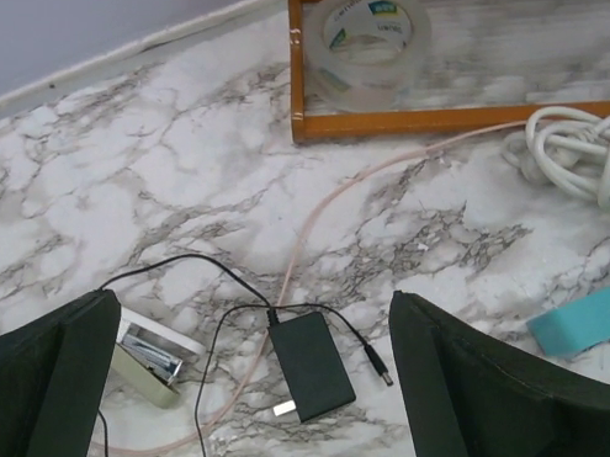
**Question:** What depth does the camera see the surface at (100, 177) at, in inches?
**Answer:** 18.1 in

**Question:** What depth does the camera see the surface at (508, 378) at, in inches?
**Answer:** 3.2 in

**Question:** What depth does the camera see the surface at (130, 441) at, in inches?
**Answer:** 14.2 in

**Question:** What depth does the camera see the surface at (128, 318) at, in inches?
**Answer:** 14.7 in

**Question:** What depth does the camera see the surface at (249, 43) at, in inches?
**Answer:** 20.3 in

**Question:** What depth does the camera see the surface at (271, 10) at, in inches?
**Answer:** 21.0 in

